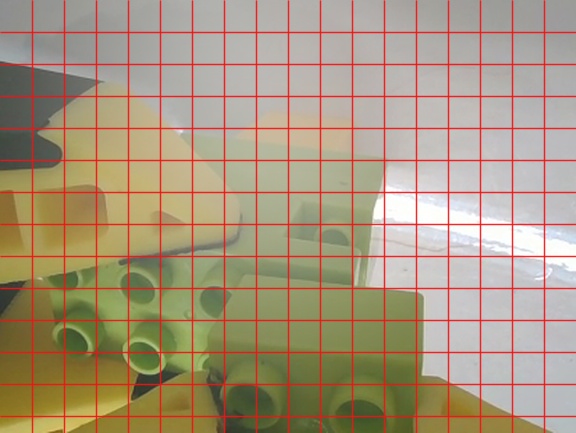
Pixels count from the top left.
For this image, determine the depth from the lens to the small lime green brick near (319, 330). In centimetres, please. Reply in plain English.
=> It's about 8.3 centimetres away.
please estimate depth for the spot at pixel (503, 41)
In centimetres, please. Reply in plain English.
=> 16.9 centimetres from the camera.
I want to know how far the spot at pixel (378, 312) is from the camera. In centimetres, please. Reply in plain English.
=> Depth: 8.7 centimetres.
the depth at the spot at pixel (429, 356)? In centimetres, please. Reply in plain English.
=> Depth: 22.2 centimetres.
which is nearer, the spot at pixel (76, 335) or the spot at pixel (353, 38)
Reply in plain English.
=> The spot at pixel (76, 335), by the look of it.
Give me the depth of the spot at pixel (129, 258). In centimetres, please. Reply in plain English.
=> Close to 9.8 centimetres.
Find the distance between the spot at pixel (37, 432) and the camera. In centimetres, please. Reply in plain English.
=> That's 10.6 centimetres.
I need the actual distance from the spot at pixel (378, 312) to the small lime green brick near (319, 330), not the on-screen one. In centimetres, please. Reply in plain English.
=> My estimate is 1.0 centimetres.
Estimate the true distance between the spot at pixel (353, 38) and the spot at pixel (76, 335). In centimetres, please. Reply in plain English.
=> It comes to 12.5 centimetres.
